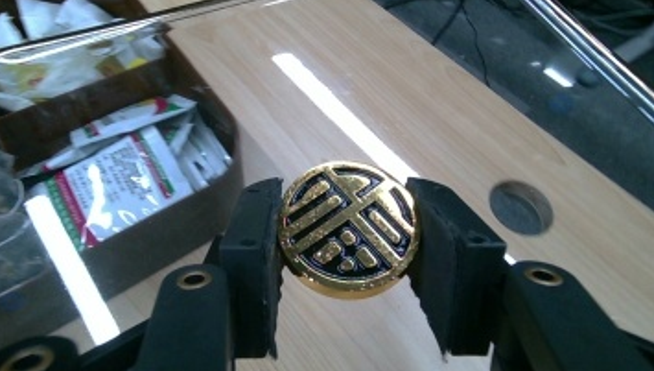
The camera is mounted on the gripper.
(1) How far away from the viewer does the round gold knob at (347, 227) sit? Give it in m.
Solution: 0.092
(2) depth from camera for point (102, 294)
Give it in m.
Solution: 0.234
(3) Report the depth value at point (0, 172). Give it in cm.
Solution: 22.1
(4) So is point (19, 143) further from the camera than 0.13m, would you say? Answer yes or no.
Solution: Yes
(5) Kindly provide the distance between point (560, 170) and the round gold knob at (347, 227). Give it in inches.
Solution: 12.5
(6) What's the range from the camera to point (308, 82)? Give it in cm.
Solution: 36.8
